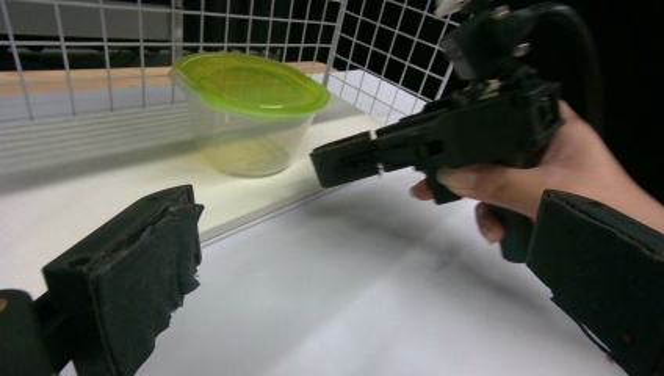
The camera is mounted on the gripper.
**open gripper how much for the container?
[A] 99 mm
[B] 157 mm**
[A] 99 mm

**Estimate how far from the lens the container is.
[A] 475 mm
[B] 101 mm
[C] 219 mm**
[C] 219 mm

